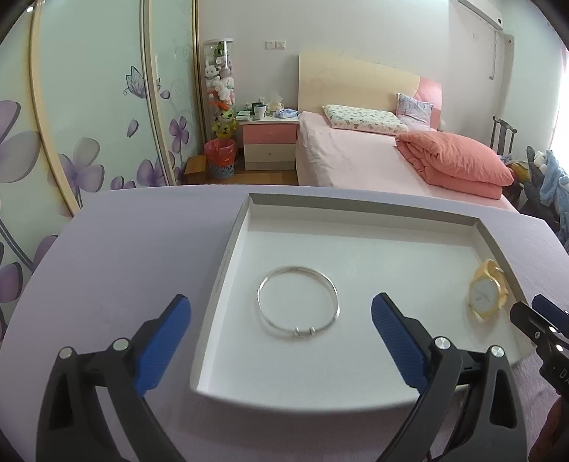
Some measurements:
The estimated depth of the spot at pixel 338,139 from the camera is 135.5 cm.
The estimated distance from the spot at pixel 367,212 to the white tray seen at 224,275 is 17.6 cm.
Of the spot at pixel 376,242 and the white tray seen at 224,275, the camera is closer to the white tray seen at 224,275.
